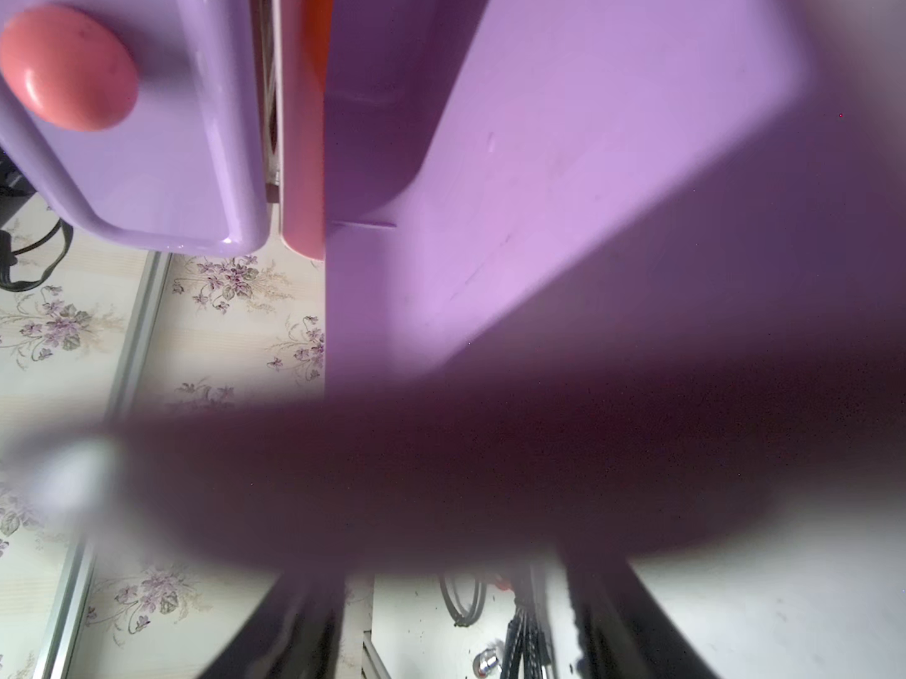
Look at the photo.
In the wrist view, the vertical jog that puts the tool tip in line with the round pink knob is 0.090 metres up.
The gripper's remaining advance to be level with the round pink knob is 0.037 metres.
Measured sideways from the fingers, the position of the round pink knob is 0.082 metres to the left.
